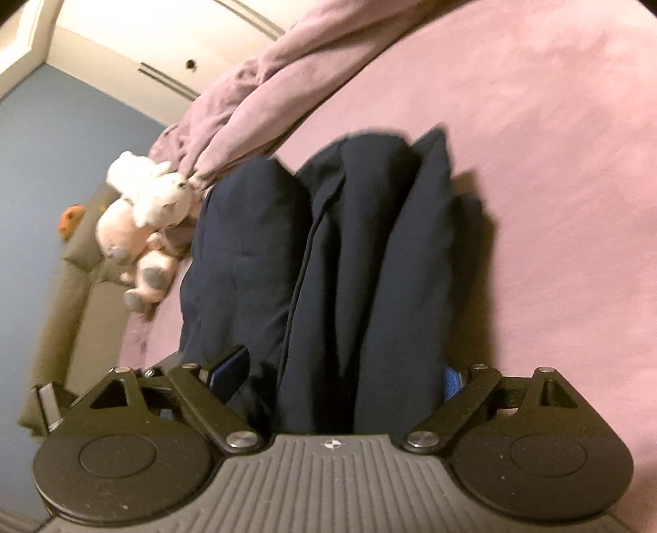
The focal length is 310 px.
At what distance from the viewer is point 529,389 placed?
0.07m

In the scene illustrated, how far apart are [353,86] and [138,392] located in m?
0.58

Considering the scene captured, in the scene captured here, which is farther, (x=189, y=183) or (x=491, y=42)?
(x=189, y=183)

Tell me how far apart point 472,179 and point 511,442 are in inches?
8.90

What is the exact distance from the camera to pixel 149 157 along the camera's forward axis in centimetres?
111.3

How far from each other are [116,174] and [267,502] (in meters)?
1.29

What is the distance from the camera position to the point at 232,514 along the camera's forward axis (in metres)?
0.04

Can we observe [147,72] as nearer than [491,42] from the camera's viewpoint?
No

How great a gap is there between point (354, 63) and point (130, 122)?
2.42 metres

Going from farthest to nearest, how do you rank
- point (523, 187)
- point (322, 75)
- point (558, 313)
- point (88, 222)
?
point (88, 222) > point (322, 75) > point (523, 187) > point (558, 313)

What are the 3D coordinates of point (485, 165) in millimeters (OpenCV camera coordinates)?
(128, -95, 219)

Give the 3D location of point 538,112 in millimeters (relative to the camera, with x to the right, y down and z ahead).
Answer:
(177, -143, 188)

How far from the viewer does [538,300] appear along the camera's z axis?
0.15 meters

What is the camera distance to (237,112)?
2.095 ft

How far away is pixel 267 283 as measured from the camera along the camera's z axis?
0.548ft

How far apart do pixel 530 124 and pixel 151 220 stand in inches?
34.96

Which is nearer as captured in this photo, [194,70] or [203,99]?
[203,99]

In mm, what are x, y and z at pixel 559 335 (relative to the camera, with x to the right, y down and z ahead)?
(131, 33, 137)

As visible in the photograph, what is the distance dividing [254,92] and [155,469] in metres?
0.74

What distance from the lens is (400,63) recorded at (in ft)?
1.30

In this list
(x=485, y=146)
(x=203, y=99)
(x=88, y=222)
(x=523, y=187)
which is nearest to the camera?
(x=523, y=187)

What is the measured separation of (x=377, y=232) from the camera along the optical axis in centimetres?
15.3

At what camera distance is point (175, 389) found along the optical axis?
0.07 meters
